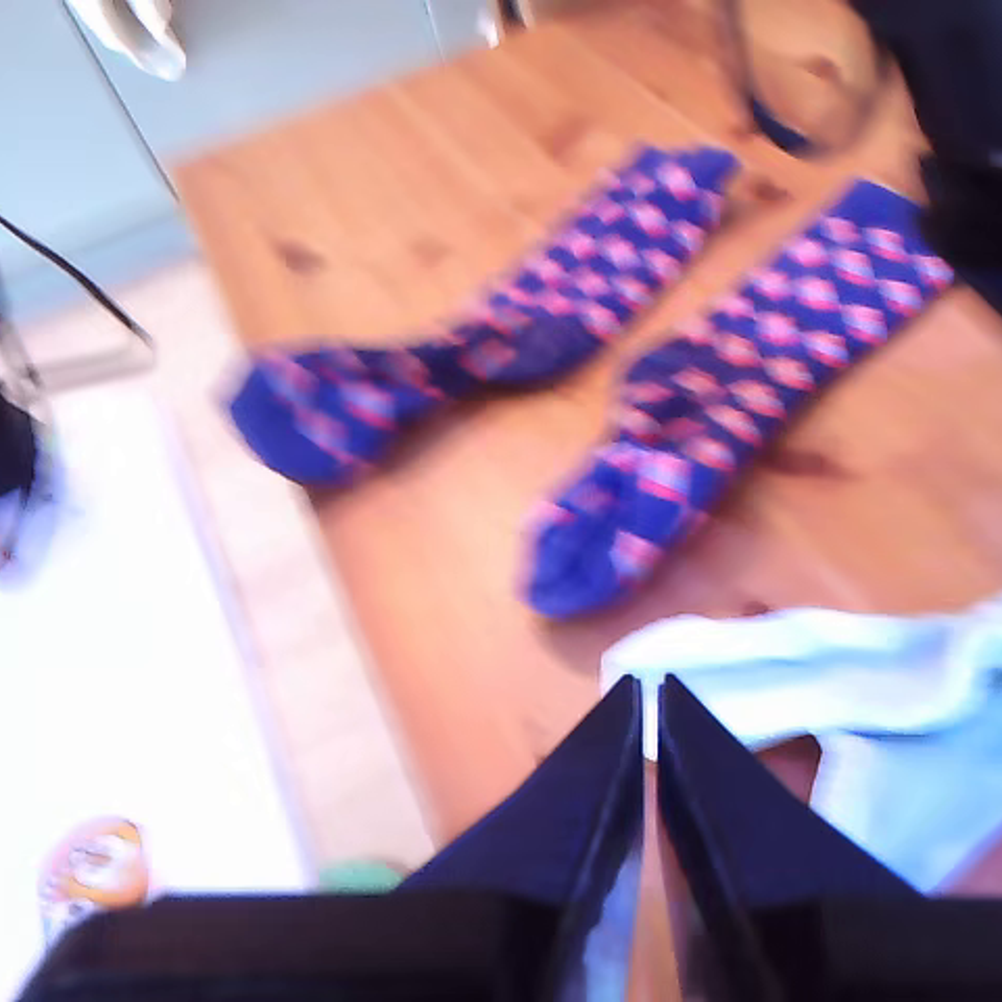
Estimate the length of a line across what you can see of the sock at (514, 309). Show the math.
Real span ≈ 28.7 cm
Endpoints: (254, 450), (721, 198)
Span in pixels = sqrt((721 - 254)^2 + (450 - 198)^2) = 531 px
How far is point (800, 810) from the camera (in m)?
0.092
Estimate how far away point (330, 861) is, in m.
0.325
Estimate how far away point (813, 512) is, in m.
0.399
